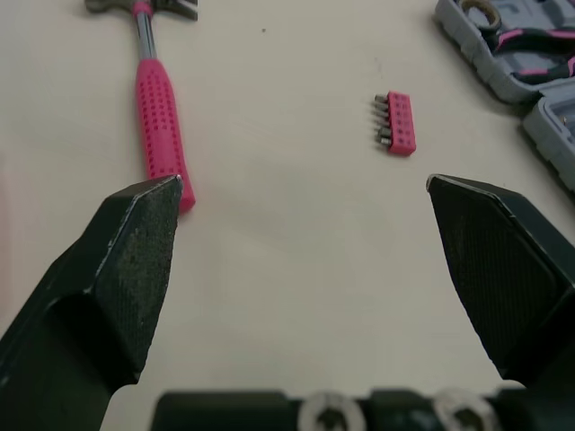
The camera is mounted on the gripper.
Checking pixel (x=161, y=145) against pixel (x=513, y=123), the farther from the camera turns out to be pixel (x=513, y=123).
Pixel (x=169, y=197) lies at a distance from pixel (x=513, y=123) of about 0.298 meters.
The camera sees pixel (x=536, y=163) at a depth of 0.265 meters.
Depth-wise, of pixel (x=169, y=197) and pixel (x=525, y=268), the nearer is pixel (x=525, y=268).
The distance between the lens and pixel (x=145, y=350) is 0.069 meters.
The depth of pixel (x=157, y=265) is 0.077 meters.
